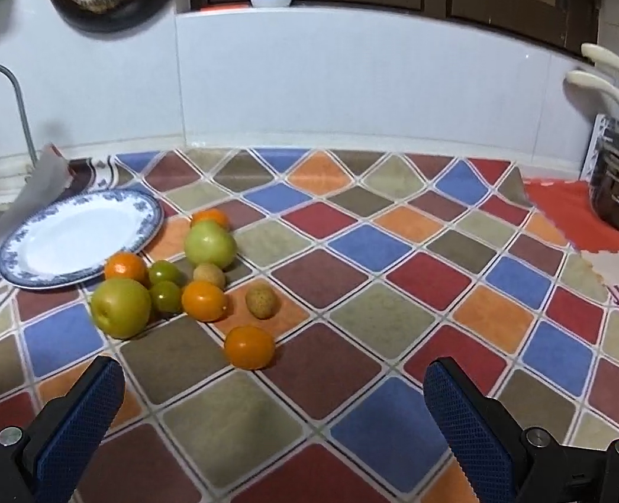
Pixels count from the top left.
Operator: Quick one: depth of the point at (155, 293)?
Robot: 0.279 m
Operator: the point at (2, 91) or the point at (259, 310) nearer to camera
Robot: the point at (259, 310)
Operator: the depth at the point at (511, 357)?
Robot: 0.264 m
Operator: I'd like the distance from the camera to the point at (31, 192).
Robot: 0.400 m
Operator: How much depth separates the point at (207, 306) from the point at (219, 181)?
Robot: 0.233 m
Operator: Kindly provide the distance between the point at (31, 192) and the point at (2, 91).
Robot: 0.241 m
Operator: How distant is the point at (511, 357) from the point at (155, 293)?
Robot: 0.302 m
